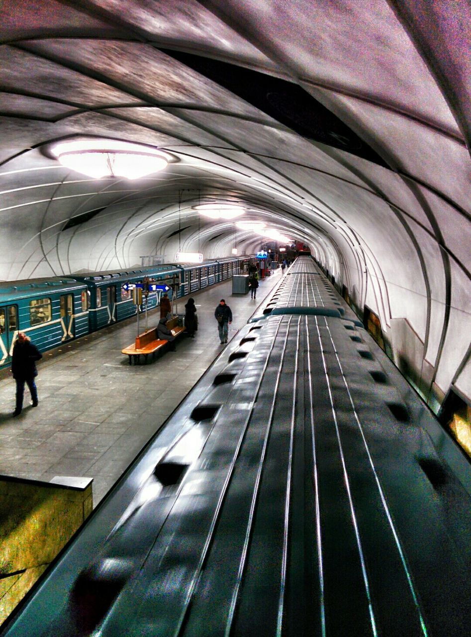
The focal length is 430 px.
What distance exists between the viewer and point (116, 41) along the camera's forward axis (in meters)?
4.41

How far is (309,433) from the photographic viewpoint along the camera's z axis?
2842 mm

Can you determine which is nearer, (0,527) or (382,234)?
(0,527)

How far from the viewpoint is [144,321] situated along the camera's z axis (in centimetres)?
1997

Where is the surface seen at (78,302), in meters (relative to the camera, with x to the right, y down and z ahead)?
(-5.47, -0.56, 14.95)

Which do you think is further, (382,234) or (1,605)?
(382,234)

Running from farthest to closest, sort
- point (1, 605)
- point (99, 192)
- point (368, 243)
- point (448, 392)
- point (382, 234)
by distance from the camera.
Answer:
point (99, 192) > point (368, 243) > point (382, 234) > point (448, 392) > point (1, 605)

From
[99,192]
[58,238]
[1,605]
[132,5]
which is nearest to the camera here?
[132,5]

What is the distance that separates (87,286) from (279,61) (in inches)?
528

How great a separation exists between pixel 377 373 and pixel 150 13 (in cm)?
400

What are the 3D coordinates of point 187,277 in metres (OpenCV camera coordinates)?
(-3.10, -2.64, 27.52)

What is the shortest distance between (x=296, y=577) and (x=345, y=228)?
1115 centimetres

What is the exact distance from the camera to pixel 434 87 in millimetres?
2211

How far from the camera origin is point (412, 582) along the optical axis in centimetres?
156

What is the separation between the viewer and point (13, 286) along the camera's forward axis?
11797mm

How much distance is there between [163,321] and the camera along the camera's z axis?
44.8 feet

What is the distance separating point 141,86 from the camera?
231 inches

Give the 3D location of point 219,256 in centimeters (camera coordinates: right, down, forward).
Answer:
(-224, -854, 5853)

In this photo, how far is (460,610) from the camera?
1441mm

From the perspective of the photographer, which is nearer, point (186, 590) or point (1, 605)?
point (186, 590)

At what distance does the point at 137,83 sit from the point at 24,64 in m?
1.40

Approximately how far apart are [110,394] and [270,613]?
28.7ft

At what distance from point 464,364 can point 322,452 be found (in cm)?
316
